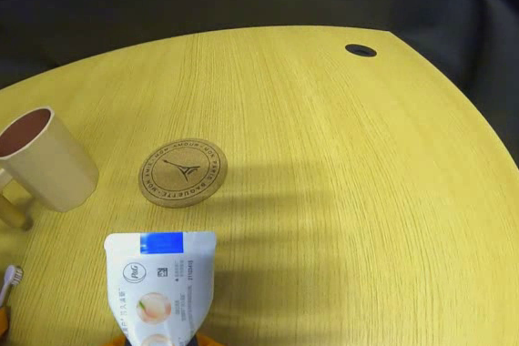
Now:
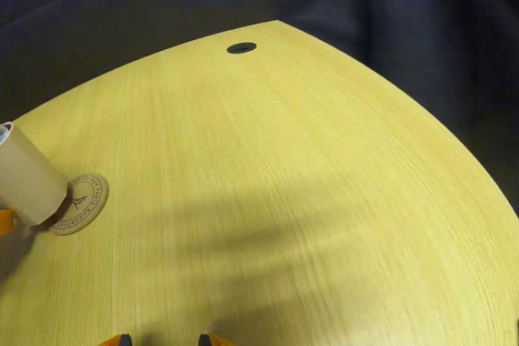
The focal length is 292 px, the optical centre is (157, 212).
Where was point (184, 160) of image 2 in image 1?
[315, 155]
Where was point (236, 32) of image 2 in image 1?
[351, 31]
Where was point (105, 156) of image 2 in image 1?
[219, 124]
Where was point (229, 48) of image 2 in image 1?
[347, 47]
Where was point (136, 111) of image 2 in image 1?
[253, 84]
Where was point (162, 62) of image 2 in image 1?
[275, 39]
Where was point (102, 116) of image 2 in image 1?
[210, 78]
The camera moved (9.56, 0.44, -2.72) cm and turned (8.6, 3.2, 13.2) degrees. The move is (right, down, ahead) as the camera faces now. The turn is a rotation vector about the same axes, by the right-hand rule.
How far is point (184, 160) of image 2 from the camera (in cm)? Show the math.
In image 1: (315, 155)
Lens distortion: too large to triangulate
Depth ~ 28.8 cm
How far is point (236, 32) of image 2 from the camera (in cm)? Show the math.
In image 1: (351, 31)
Lens distortion: too large to triangulate
Depth ~ 45.6 cm
